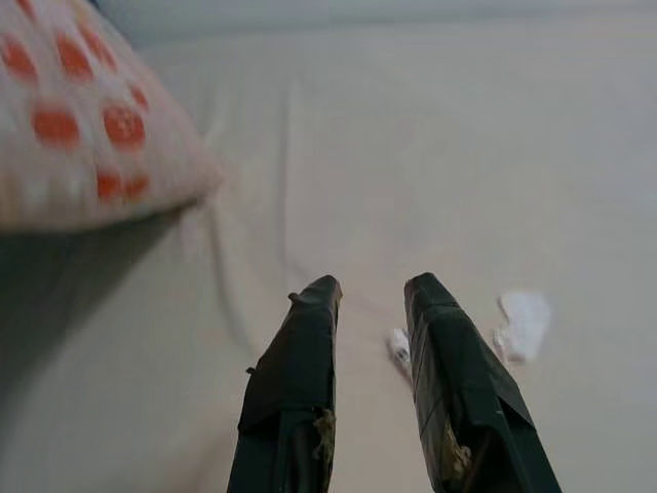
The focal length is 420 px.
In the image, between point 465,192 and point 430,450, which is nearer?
point 430,450

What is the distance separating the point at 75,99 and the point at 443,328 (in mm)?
343

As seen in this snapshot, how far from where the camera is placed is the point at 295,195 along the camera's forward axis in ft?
1.62

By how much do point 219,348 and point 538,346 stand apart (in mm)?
269

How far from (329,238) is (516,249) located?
18.7 cm

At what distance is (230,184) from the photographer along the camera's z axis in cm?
51.9

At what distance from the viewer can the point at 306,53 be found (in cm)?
77.8

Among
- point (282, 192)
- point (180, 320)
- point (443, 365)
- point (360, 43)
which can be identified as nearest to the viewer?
point (443, 365)

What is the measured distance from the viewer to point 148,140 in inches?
15.32

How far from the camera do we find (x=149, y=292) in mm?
417

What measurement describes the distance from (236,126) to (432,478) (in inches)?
23.45

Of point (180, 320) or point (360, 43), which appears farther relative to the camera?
point (360, 43)

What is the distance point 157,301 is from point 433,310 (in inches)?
14.95

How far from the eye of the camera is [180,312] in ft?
1.31

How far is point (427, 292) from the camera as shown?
88 millimetres

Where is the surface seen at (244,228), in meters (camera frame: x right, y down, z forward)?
(-0.092, -0.015, 0.465)

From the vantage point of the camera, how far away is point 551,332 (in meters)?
0.34

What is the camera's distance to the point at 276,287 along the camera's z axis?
40.8 centimetres

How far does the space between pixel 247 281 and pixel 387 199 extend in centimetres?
18.0

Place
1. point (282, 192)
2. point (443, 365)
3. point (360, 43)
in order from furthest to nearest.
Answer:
1. point (360, 43)
2. point (282, 192)
3. point (443, 365)

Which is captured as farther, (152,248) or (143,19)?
(143,19)

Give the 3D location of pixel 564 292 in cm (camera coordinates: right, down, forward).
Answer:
(21.0, 4.4, 37.0)

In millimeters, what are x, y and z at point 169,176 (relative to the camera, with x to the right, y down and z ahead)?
(-162, -68, 427)
